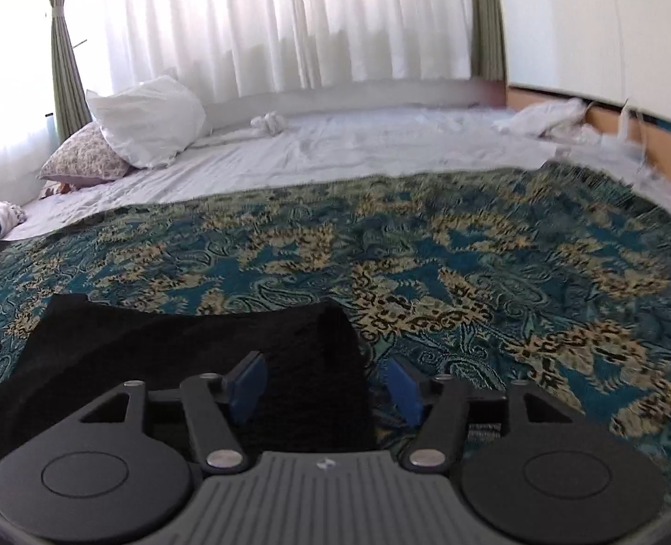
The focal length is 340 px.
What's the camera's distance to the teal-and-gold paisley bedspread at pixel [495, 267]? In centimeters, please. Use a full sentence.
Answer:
The distance between the lens and the teal-and-gold paisley bedspread at pixel [495, 267] is 30 cm.
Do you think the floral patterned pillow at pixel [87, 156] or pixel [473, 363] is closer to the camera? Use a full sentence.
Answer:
Between the floral patterned pillow at pixel [87, 156] and pixel [473, 363], the one more in the foreground is pixel [473, 363].
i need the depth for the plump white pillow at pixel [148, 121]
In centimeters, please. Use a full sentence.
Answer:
From the lens, the plump white pillow at pixel [148, 121] is about 100 cm away.
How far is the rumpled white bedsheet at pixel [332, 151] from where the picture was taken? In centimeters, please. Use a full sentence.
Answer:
The camera sees the rumpled white bedsheet at pixel [332, 151] at a depth of 81 cm.
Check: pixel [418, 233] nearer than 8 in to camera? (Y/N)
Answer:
N
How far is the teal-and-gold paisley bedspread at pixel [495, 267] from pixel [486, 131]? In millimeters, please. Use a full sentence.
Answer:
The real-world distance between the teal-and-gold paisley bedspread at pixel [495, 267] and pixel [486, 131] is approximately 745 mm.
